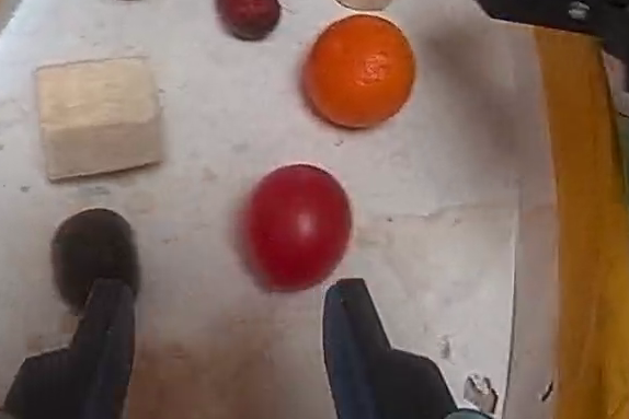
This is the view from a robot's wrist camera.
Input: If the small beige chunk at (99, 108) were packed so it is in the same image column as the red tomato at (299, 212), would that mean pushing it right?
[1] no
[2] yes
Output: [2]
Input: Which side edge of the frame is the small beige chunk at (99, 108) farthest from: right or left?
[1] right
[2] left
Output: [1]
